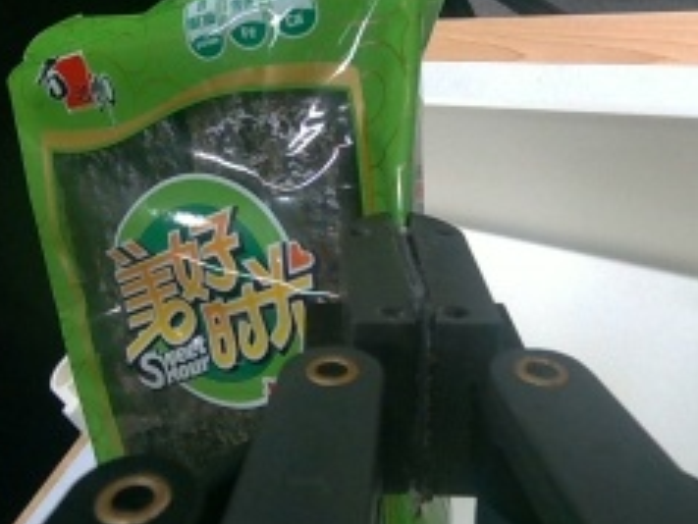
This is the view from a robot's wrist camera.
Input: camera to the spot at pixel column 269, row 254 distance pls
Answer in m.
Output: 0.124
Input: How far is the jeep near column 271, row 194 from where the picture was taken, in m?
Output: Not in view
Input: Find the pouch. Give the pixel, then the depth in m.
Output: column 228, row 245, 0.126m
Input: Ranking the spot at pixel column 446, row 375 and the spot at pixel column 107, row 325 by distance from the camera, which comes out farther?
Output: spot at pixel column 107, row 325
